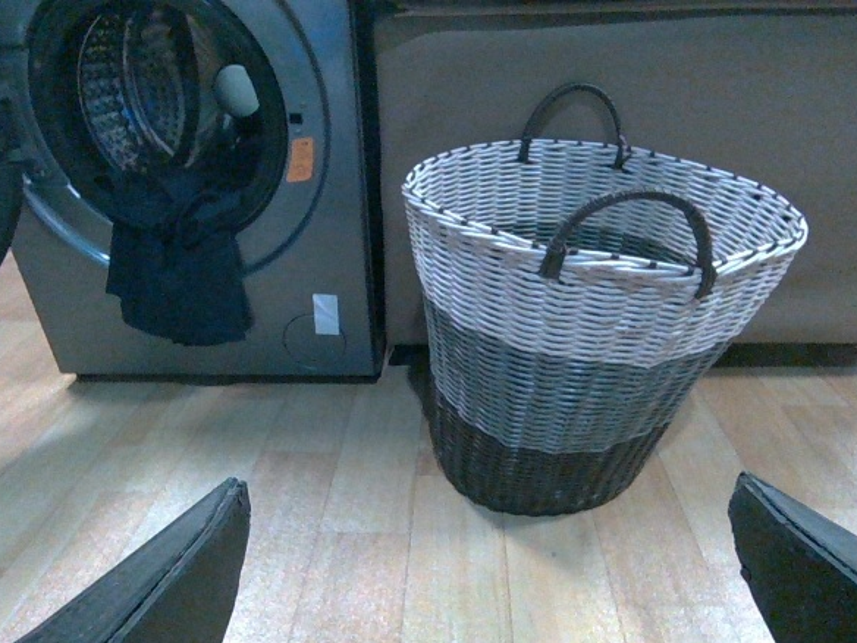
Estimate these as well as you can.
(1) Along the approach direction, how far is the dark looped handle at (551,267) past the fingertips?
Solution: That'd be 41.6 centimeters.
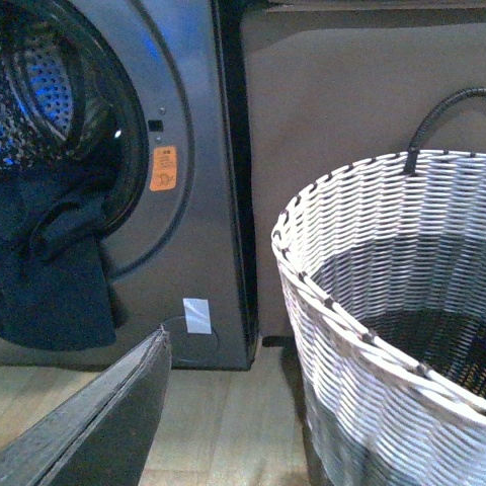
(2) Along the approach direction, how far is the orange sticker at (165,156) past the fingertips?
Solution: That'd be 37.8 centimeters.
